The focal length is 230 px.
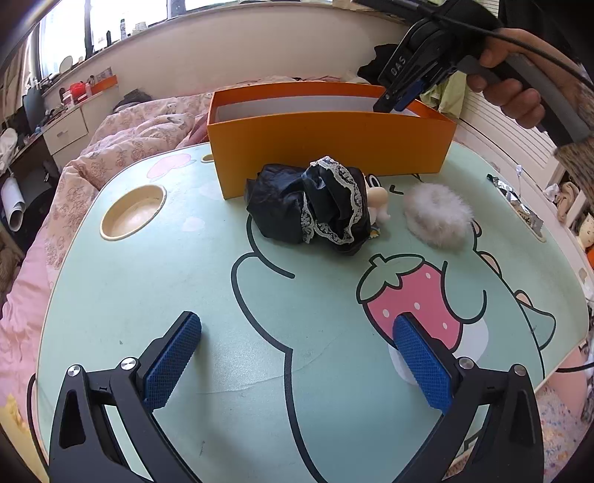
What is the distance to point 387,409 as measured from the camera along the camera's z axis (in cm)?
8.4

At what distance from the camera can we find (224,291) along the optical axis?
0.416ft

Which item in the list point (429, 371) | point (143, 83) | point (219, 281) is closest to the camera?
point (429, 371)

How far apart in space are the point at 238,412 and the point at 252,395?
0.011 meters

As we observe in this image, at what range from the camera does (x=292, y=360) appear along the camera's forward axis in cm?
10.3

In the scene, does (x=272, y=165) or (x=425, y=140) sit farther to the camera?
(x=425, y=140)

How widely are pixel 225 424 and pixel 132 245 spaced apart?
5.75 inches

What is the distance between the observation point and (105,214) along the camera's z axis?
172 mm

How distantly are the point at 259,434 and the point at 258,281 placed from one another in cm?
8.5

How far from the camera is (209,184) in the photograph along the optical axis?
0.195 m

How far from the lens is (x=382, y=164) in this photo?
19.4 cm

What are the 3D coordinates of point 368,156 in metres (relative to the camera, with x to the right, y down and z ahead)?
(0.064, -0.081, 0.182)

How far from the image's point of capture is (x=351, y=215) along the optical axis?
0.123m

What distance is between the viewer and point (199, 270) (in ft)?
0.445

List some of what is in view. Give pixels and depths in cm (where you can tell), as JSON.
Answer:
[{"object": "orange box", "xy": [334, 145], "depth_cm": 16.6}, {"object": "foil packet", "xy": [516, 201]}, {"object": "white fluffy pompom", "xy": [438, 216], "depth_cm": 13.2}, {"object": "mint cartoon table", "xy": [148, 297], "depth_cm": 12.1}]

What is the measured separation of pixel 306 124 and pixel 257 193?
6.3cm

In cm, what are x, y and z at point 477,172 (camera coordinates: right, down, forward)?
(26.5, -11.2, 24.0)

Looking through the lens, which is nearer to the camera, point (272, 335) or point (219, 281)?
point (272, 335)
